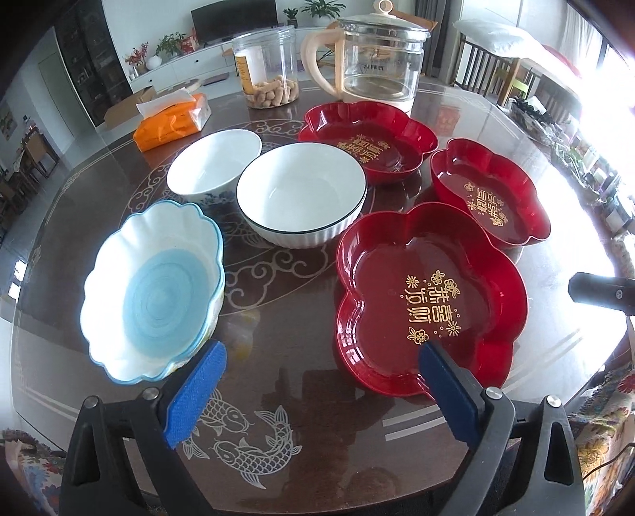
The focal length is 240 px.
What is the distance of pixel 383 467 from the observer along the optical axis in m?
0.147

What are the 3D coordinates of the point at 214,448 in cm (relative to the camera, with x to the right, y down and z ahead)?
(-9.1, 15.0, 15.5)

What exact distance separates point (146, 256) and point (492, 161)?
0.467 m

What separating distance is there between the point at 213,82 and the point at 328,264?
8.689ft

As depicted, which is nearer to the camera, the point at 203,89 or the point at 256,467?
the point at 256,467

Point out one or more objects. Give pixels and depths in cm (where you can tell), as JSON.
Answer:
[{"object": "plain white bowl", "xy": [212, 162], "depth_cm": 25.5}, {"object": "scalloped blue-and-white bowl", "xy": [154, 289], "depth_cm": 21.0}, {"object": "orange tissue pack", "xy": [170, 119], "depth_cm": 31.6}, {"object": "cream handle", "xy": [321, 41]}]

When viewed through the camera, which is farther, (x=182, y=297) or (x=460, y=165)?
(x=460, y=165)

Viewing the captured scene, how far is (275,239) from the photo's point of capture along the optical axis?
0.188m

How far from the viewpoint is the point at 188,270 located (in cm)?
21.7

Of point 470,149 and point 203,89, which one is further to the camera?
point 203,89

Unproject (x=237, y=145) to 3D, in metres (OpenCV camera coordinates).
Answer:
(-0.099, -0.151, 0.250)

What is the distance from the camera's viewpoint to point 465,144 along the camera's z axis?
0.263 m

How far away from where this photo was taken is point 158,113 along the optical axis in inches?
12.21

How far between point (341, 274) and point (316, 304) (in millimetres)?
46

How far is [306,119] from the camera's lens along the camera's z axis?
274mm

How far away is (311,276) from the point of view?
0.732 feet

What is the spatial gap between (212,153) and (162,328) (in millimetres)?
208

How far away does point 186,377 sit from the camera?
7.5cm
